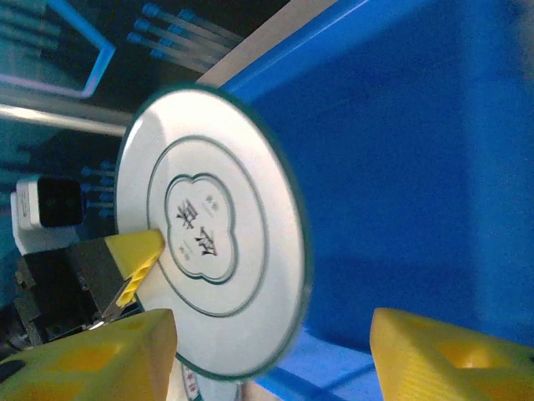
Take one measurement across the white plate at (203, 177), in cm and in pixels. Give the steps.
Real span ≈ 16.8 cm
Edges: (171, 90), (256, 373)
Span in pixels = √((256 - 171)² + (373 - 90)²) = 295 px
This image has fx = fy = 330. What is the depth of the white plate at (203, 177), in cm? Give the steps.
Distance = focal length × real span / span in pixels = 330 × 16.8 / 295 = 18.8 cm
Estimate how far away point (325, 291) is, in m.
0.31
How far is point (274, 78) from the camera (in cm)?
25.9
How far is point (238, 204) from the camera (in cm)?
18.4
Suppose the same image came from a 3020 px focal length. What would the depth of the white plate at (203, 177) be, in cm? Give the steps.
Distance = focal length × real span / span in pixels = 3020 × 16.8 / 295 = 172.0 cm
